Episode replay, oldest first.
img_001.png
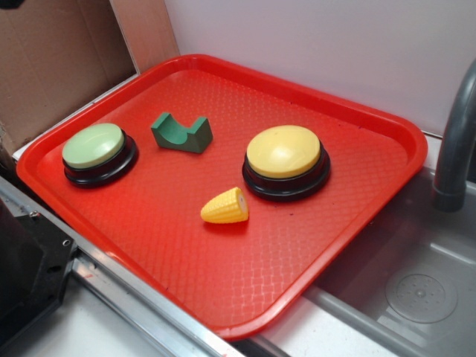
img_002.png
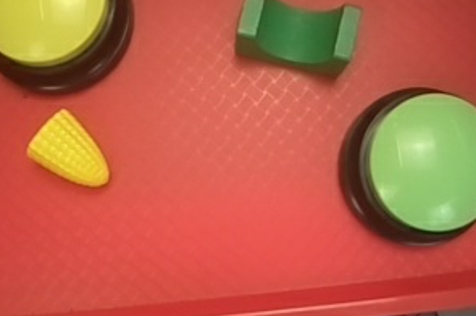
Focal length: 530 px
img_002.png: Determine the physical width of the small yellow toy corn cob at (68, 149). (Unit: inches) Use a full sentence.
The real-world width of the small yellow toy corn cob at (68, 149) is close to 1.0 in.

